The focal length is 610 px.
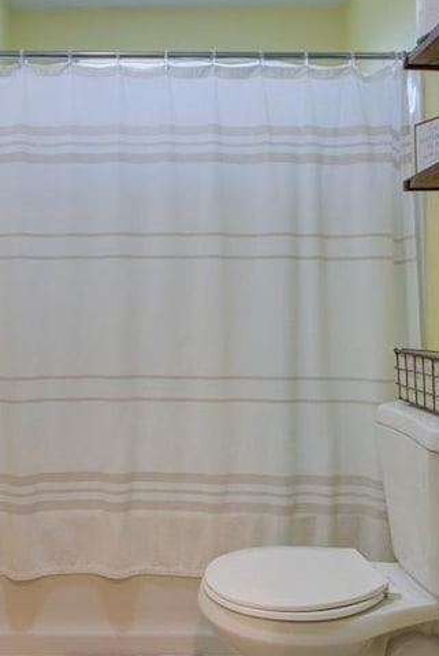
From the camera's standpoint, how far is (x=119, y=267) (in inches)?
74.1

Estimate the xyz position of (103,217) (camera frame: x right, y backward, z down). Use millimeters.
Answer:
(-366, -1872, -345)

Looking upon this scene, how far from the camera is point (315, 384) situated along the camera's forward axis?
1.95 metres

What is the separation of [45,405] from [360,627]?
1045 millimetres

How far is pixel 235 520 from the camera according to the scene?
6.38ft

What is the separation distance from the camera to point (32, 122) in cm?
185

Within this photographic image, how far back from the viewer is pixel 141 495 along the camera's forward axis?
6.29 ft

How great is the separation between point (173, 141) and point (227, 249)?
38cm

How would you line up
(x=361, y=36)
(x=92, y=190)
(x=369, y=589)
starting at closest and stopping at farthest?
(x=369, y=589), (x=92, y=190), (x=361, y=36)

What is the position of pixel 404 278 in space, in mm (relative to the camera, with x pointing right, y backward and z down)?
(571, -2003, -162)

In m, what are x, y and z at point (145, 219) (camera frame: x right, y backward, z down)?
(-0.24, -1.89, -0.34)

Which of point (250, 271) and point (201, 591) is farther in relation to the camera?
point (250, 271)

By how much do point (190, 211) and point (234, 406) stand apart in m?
0.62

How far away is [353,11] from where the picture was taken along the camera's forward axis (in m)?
2.51

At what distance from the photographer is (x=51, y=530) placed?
6.20 feet

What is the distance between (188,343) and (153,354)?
4.4 inches

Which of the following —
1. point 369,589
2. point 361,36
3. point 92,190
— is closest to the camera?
point 369,589

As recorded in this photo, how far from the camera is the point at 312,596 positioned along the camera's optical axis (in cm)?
138

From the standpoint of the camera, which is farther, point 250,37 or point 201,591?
point 250,37

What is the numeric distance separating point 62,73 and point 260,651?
168 cm

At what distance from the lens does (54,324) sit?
6.10ft

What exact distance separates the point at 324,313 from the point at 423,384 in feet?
1.48

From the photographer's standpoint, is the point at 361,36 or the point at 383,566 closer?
the point at 383,566
